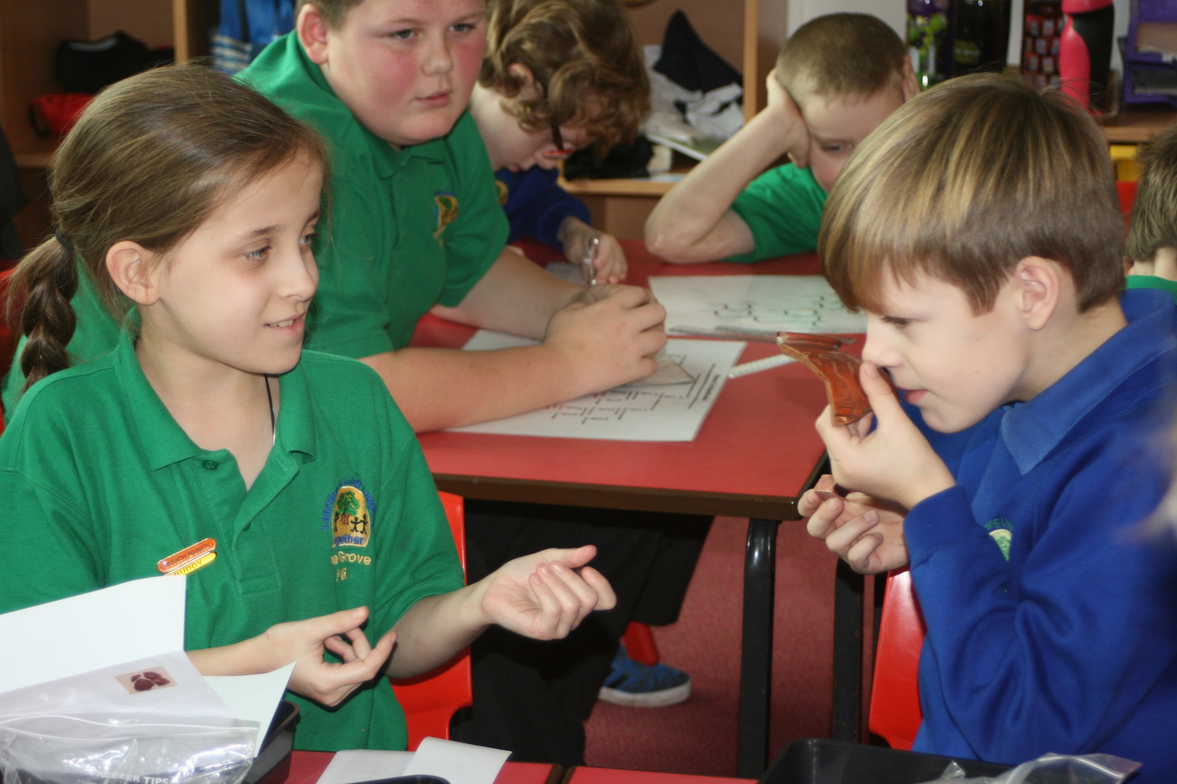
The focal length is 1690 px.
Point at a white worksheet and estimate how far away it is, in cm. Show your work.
Location: (626, 401)
Opposite edges: (454, 429), (723, 385)
Size in pixels = √((723 − 454)² + (429 − 385)²) = 273 px
True size ≈ 23.5 cm
Depth = focal length × true size ÷ size in pixels = 1690 × 23.5 ÷ 273 = 145.5 cm
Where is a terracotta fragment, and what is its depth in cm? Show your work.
Location: (830, 371)
Opposite edges: (798, 333), (865, 415)
Size in pixels = √((865 − 798)² + (415 − 333)²) = 106 px
True size ≈ 7.5 cm
Depth = focal length × true size ÷ size in pixels = 1690 × 7.5 ÷ 106 = 119.6 cm
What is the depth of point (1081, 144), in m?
1.109
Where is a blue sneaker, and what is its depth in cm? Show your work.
Location: (644, 683)
Opposite edges: (605, 679), (690, 689)
Size in pixels = √((690 − 605)² + (689 − 679)²) = 86 px
True size ≈ 9.3 cm
Depth = focal length × true size ÷ size in pixels = 1690 × 9.3 ÷ 86 = 182.8 cm
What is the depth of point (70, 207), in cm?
115.1
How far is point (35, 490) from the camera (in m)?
1.099
